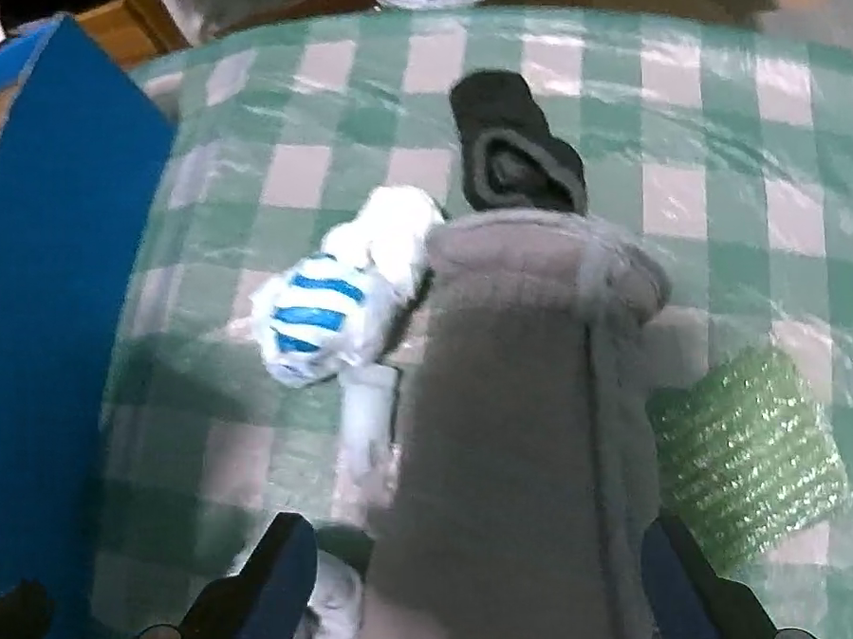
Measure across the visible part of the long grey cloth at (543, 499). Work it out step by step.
Real size: about 8.8 cm
Edge pixels: (398, 482), (655, 513)
Size in the image = sqrt((655 - 398)^2 + (513 - 482)^2) = 259 px
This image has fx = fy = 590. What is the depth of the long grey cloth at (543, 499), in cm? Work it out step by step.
Depth = focal length * real size / size in the image = 590 * 8.8 / 259 = 20.0 cm
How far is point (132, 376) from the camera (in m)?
0.246
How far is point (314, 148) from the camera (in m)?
0.267
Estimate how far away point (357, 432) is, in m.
0.225
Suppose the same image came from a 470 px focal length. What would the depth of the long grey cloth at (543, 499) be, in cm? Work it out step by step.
Depth = focal length * real size / size in the image = 470 * 8.8 / 259 = 16.0 cm
